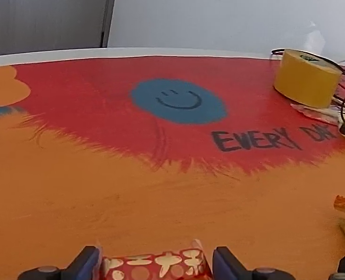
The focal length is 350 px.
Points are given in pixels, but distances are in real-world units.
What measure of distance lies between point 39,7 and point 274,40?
4.089ft

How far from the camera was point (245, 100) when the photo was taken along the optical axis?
379mm

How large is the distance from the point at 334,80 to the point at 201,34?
0.890 meters

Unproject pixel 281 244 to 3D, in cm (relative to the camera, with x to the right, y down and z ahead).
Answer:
(7.0, 6.5, 21.0)

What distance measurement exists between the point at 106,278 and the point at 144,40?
1.549 m

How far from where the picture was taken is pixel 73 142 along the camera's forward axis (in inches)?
9.87

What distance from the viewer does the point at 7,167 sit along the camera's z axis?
0.213 meters

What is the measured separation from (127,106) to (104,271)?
203 millimetres

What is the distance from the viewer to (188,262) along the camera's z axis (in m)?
0.134

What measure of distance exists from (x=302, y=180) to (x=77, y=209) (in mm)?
181

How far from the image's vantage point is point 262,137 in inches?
12.57

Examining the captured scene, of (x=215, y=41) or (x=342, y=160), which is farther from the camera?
(x=215, y=41)

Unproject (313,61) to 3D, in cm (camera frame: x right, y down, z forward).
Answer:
(17.9, -10.2, 41.4)

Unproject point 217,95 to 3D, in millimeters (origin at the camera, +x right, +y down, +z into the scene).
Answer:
(48, -48, 375)

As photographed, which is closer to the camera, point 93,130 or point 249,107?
point 93,130

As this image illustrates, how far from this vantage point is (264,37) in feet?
3.211

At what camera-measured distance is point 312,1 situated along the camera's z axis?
2.660ft

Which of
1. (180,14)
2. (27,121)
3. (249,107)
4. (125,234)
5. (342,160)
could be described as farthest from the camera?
(180,14)

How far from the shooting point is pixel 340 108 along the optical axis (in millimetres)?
427

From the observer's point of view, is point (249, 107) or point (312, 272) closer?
point (312, 272)

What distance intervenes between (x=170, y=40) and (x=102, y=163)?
123.2 cm

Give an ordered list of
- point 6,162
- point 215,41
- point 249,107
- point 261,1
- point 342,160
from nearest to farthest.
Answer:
1. point 6,162
2. point 342,160
3. point 249,107
4. point 261,1
5. point 215,41

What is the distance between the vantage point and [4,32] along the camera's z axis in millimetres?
1606
